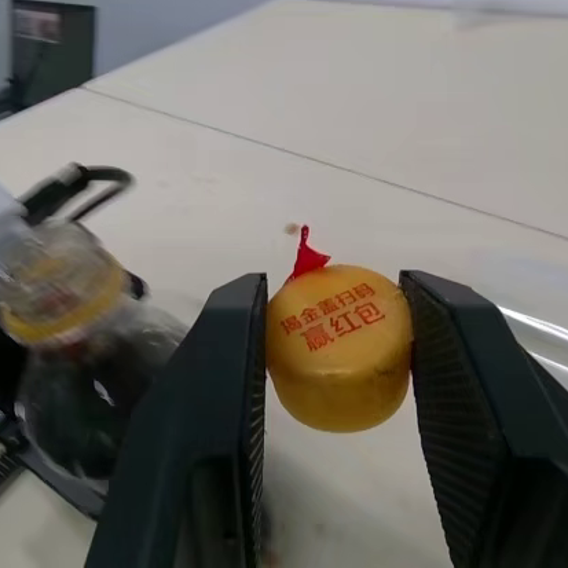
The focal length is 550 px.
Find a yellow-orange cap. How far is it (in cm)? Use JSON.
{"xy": [339, 344], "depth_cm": 8.6}
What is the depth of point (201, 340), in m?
0.073
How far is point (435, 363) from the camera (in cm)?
8.0
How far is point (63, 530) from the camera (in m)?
0.247
